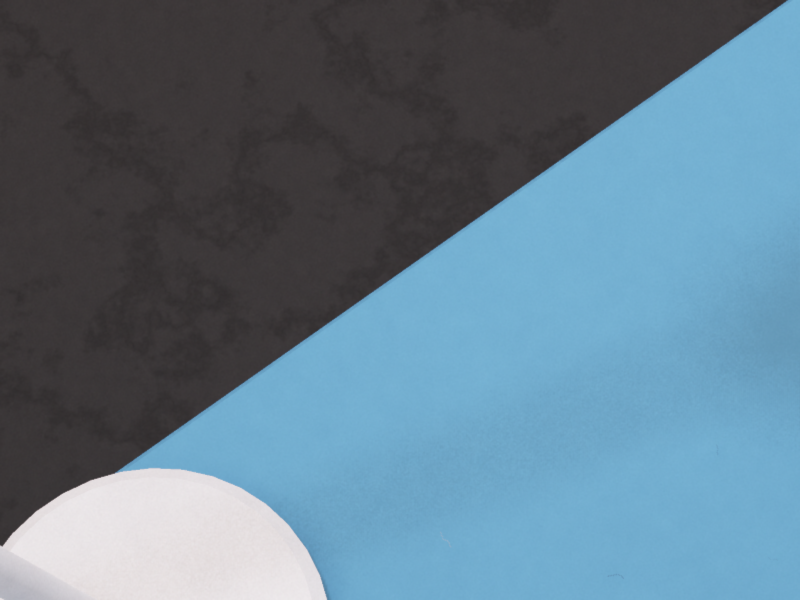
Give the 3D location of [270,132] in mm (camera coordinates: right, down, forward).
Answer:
(-127, -165, 1624)

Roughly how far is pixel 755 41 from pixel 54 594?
1.206 ft

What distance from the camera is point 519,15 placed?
66.17 inches

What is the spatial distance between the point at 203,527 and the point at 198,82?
3.713 feet

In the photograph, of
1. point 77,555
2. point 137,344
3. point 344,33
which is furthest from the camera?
point 344,33

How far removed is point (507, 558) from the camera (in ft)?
1.896

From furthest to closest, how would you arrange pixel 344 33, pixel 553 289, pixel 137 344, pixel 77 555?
1. pixel 344 33
2. pixel 137 344
3. pixel 553 289
4. pixel 77 555

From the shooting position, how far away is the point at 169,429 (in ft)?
4.901

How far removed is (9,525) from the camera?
145.7 centimetres

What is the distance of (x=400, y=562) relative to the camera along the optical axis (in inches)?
22.74

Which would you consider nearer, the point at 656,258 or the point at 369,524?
the point at 369,524

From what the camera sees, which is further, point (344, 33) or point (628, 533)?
point (344, 33)

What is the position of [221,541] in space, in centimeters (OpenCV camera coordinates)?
(-6.1, 8.2, 56.2)

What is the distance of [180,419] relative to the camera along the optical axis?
149.8cm

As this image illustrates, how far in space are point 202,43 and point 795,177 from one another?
1.106 m

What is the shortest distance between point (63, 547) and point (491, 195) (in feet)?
3.502

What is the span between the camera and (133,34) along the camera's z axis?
167.3cm

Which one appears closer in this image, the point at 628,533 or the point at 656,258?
the point at 628,533

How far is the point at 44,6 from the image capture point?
1.688m

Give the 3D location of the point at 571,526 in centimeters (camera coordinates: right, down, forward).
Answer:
(6.1, 8.0, 58.3)

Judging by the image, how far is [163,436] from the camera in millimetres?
1491

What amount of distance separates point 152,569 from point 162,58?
3.814ft
